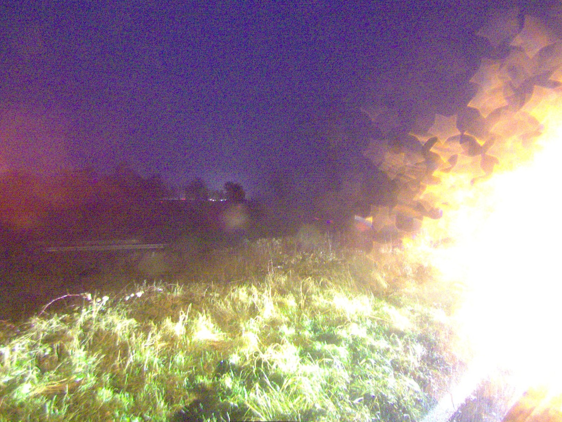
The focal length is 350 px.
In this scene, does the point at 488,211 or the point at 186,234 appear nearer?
the point at 488,211

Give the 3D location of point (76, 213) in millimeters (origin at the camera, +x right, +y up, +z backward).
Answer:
(-45029, -450, -74444)

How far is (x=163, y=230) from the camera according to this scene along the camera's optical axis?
55689mm

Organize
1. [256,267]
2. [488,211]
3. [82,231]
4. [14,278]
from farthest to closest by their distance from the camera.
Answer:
[82,231] > [488,211] > [14,278] > [256,267]

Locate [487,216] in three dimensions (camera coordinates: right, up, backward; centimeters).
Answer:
(1572, -39, -2738)

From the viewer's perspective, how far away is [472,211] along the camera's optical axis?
28.4 meters

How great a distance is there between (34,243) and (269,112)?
38.4 metres

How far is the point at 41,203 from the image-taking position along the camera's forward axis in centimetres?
7125

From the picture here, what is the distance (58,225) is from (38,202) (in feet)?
27.9

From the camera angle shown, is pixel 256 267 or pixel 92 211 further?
pixel 92 211

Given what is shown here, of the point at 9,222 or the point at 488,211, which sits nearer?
the point at 488,211

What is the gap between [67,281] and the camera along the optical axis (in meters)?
24.5

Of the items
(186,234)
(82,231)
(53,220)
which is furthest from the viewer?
(53,220)

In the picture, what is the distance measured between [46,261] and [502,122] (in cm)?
8563

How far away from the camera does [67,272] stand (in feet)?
82.1

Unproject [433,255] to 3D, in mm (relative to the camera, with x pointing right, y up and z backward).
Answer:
(3759, -1063, -8806)

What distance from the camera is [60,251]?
1045 inches

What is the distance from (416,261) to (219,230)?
5155cm

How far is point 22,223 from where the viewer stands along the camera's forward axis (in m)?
64.6

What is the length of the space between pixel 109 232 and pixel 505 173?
5504cm

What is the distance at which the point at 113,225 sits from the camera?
71811 millimetres

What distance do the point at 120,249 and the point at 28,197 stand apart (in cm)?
6109

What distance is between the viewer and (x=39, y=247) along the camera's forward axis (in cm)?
2629
